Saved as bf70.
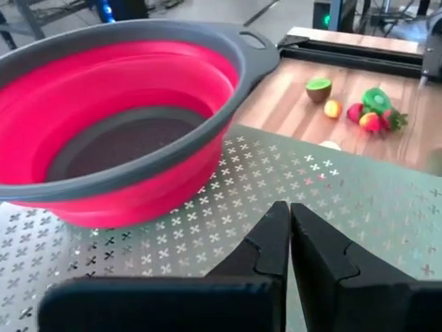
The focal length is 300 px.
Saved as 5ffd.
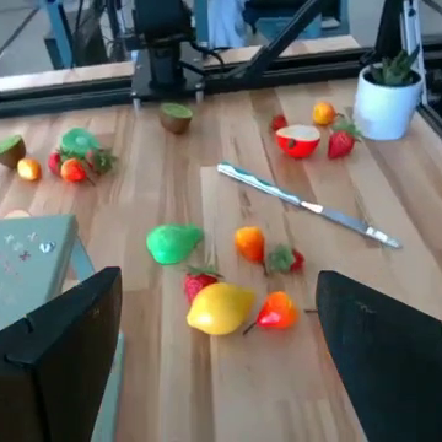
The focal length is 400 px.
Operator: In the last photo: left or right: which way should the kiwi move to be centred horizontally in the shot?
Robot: right
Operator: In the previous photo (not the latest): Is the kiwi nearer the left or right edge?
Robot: right
